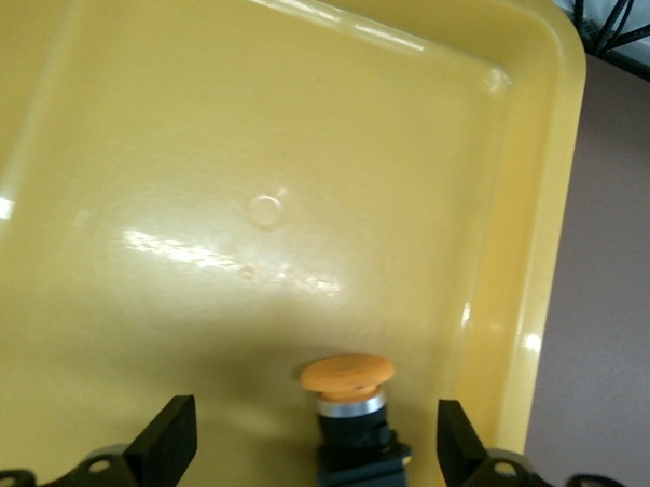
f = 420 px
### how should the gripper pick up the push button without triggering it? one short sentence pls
Grip it by the sides of its body and avoid pressing down on the cap.

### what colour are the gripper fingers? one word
Black

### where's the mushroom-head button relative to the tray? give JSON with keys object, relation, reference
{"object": "mushroom-head button", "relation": "in", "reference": "tray"}

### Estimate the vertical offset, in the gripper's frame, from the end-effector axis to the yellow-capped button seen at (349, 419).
Down by 0.005 metres.

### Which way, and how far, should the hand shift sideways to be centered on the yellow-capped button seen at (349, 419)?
Right by 0.012 metres.

